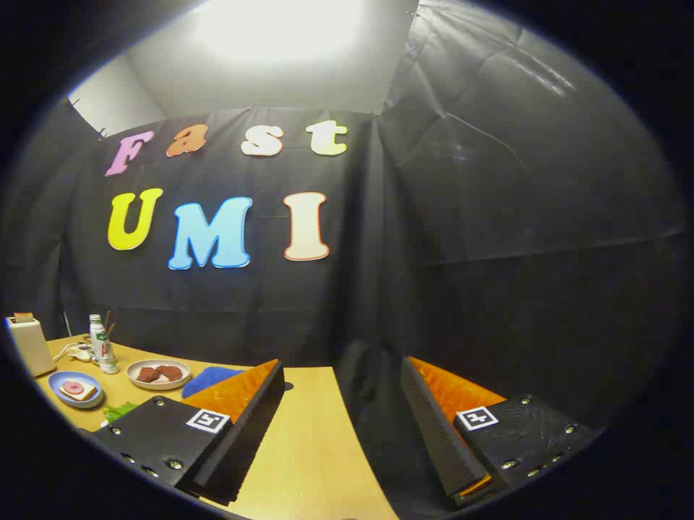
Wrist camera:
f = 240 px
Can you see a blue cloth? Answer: yes
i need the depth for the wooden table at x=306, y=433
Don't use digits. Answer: thirty centimetres
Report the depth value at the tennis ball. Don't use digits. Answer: no tennis ball in this image
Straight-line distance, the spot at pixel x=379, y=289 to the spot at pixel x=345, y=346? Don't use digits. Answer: twenty-nine centimetres
